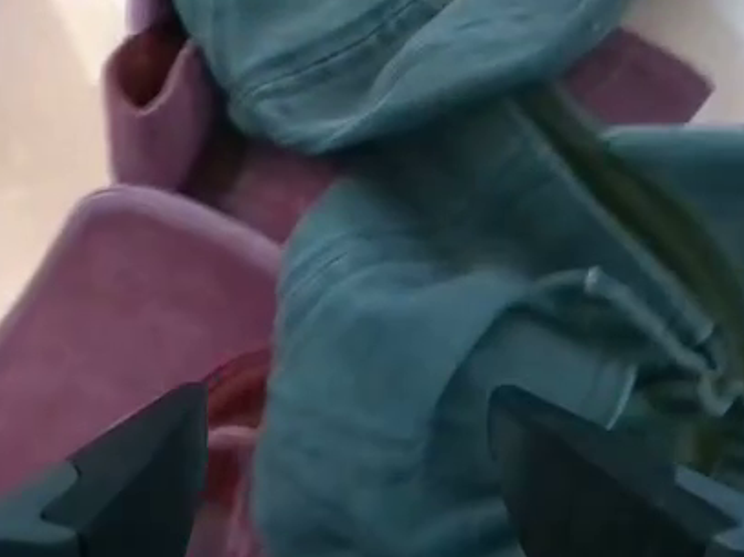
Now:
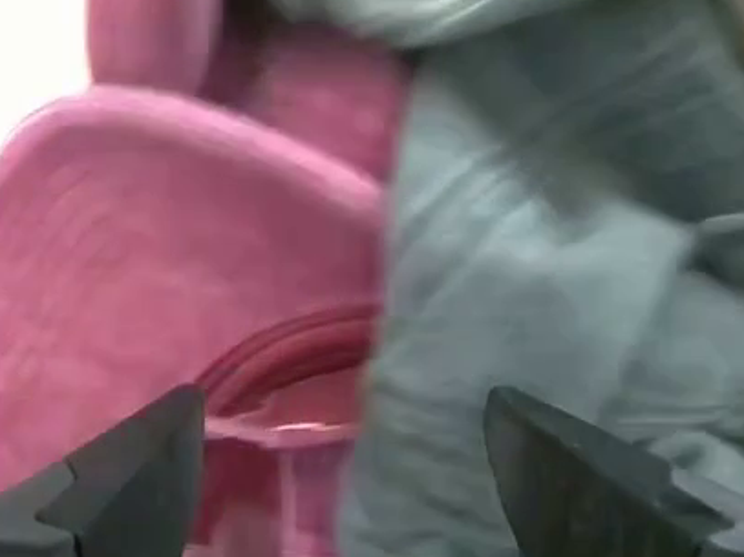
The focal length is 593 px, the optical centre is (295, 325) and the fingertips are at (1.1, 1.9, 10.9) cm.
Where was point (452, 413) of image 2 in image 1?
[317, 421]
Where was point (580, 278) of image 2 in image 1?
[400, 318]
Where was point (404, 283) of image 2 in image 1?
[281, 321]
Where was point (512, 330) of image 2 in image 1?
[350, 358]
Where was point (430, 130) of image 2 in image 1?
[327, 210]
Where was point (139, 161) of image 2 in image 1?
[141, 236]
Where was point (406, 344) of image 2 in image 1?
[283, 366]
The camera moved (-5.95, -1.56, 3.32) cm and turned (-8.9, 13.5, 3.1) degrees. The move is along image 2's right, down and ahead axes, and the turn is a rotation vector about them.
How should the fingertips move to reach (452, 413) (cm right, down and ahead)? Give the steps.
In image 1: (317, 421)
Lens distortion: small
With the camera's turn undone = (317, 421) rotated by (8.9, -13.5, -3.1) degrees = (179, 331)
Shift in x = 179 − 452 = -273 px
Pixels from centre = 179 − 295 = -116 px
Depth = (focal length × move right − pixels from centre × move ahead) / shift = (593 × (-5.95) − (-116) × 3.32) / (-273) = (-3528.35 − (-385.12)) / (-273) = -3143.23 / (-273) = 11.5 cm
Right of the camera = (x − centre x) × depth / focal length = (452 − 295) × 11.5 / 593 = 3.0 cm
Down from the camera = (y − centre y) × depth / focal length = (413 − 325) × 11.5 / 593 = 1.7 cm
Offset = (right, down, depth) − fingertips = (3.0, 1.7, 11.5) − (1.1, 1.9, 10.9) = (1.9, -0.2, 0.6) cm
Between the fingers? maybe
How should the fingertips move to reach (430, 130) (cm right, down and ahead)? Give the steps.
In image 1: (327, 210)
Lens distortion: small
With the camera's turn undone = (327, 210) rotated by (8.9, -13.5, -3.1) degrees = (175, 110)
Shift in x = 175 − 430 = -255 px
Pixels from centre = 175 − 295 = -120 px
Depth = (focal length × move right − pixels from centre × move ahead) / shift = (593 × (-5.95) − (-120) × 3.32) / (-255) = (-3528.35 − (-398.4)) / (-255) = -3129.95 / (-255) = 12.3 cm
Right of the camera = (x − centre x) × depth / focal length = (430 − 295) × 12.3 / 593 = 2.8 cm
Down from the camera = (y − centre y) × depth / focal length = (130 − 325) × 12.3 / 593 = -4.0 cm
Offset = (right, down, depth) − fingertips = (2.8, -4.0, 12.3) − (1.1, 1.9, 10.9) = (1.7, -5.9, 1.4) cm
Between the fingers? no
